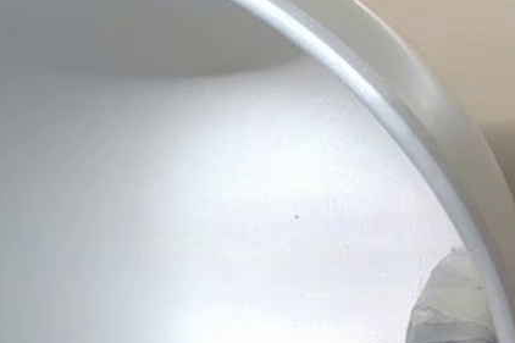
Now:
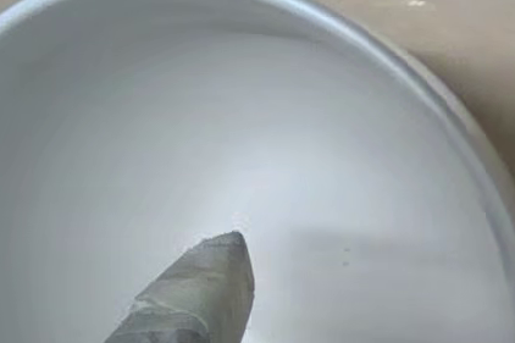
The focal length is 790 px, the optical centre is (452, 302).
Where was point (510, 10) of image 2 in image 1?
out of view
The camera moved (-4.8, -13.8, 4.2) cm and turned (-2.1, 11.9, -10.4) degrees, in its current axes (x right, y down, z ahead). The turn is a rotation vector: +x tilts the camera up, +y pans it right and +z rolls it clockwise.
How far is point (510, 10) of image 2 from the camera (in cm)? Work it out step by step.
Same point in image 1: out of view, so can't triangulate
Depth by eye ~ 15.6 cm
